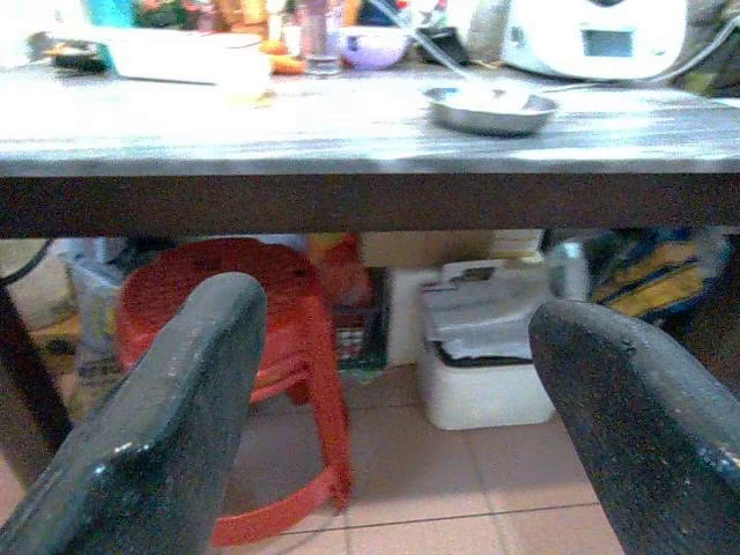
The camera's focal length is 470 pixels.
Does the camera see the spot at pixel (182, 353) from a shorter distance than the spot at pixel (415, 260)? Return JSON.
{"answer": true}

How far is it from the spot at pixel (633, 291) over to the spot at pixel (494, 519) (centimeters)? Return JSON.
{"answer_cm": 55.5}

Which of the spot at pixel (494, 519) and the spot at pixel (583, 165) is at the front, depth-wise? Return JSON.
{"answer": "spot at pixel (583, 165)"}

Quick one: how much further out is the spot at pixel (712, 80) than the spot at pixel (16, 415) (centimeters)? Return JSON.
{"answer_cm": 38.2}

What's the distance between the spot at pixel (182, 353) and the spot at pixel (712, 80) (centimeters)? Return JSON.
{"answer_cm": 128.3}

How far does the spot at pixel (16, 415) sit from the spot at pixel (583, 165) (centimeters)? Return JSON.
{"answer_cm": 77.3}

